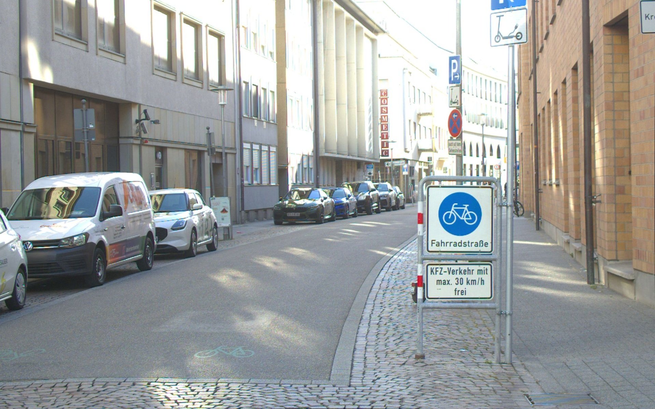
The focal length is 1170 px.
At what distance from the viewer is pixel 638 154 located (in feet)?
51.2

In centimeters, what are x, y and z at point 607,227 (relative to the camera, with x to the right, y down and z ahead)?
(446, 43, 1853)

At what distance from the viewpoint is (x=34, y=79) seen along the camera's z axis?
2547cm

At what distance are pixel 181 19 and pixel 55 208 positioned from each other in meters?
17.4

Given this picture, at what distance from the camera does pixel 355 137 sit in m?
68.6

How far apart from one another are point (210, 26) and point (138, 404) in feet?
108

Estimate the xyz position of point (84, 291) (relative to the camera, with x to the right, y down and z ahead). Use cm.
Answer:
(-362, 137, 1757)

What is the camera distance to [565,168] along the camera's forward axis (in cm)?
2761

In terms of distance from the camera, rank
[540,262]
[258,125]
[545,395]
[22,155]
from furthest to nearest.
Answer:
[258,125] → [22,155] → [540,262] → [545,395]

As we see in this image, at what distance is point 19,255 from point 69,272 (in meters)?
3.01

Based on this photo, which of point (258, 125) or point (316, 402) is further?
point (258, 125)

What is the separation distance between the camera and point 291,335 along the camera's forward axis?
1189 cm

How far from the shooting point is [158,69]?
3458 cm

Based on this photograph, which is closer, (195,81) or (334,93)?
(195,81)

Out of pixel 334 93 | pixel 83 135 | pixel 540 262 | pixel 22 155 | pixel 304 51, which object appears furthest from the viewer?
pixel 334 93

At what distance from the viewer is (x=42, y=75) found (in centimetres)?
2555

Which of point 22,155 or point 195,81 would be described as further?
point 195,81

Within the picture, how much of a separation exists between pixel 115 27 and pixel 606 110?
16.2m

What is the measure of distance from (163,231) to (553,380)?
13.0 metres

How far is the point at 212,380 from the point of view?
9430mm

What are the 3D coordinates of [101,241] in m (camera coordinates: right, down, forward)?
(-3.46, 0.64, 18.08)

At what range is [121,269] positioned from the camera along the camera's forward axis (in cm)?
1928

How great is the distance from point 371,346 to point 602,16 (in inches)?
330
